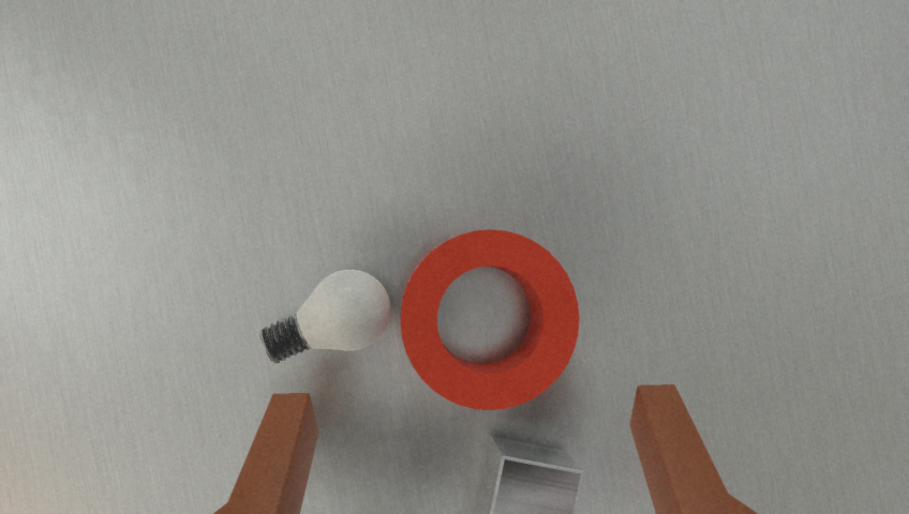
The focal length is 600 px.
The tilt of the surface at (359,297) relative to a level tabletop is 28°.
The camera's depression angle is 85°.
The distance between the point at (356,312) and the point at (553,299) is 2.3 inches.
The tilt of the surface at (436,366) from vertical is 90°.
